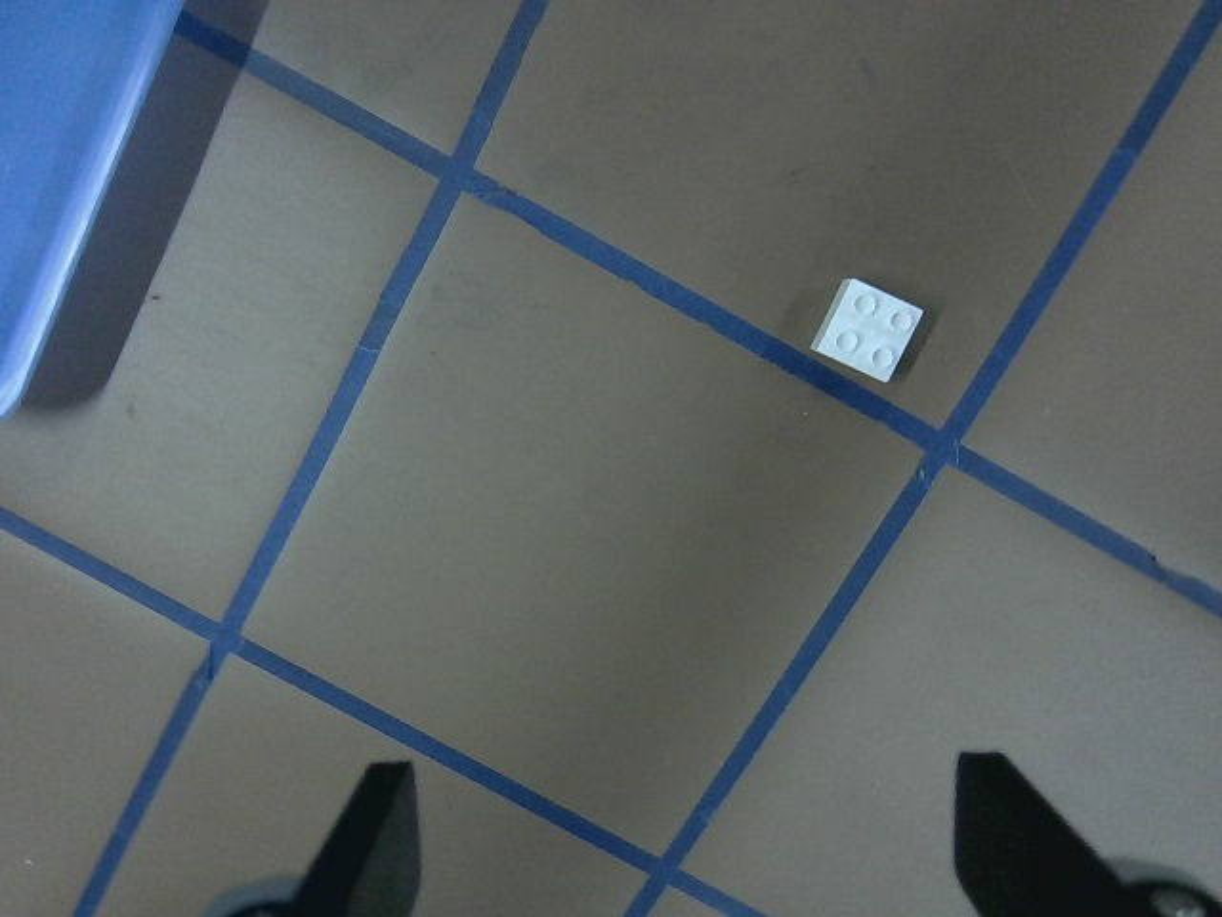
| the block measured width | 3.4 centimeters |
